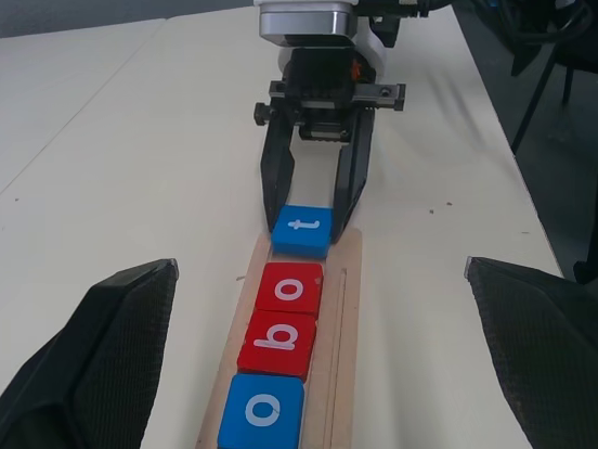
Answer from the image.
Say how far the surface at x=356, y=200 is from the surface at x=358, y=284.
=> 5.0 centimetres.
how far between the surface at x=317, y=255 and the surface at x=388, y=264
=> 3.8 centimetres.
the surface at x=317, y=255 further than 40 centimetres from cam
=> No.
